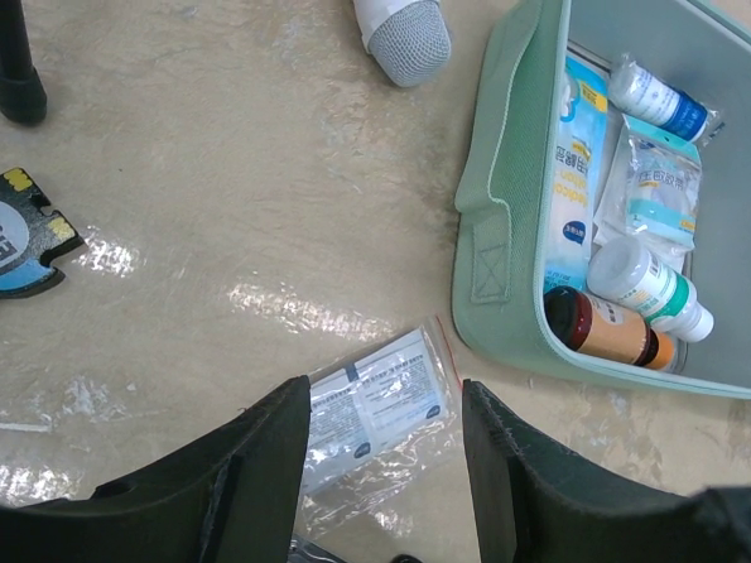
The arm's lateral step to align the jaws with the medicine kit is 26.0 centimeters to the right.
Counting only the direction the gripper points, the white bottle located at (629, 277) is ahead of the jaw tips by 14.8 centimeters.
As far as I can tell, the medicine kit is 36.4 centimeters from the camera.
The side offset from the fingertips to the white bottle located at (629, 277) works out to 15.2 centimeters to the right.
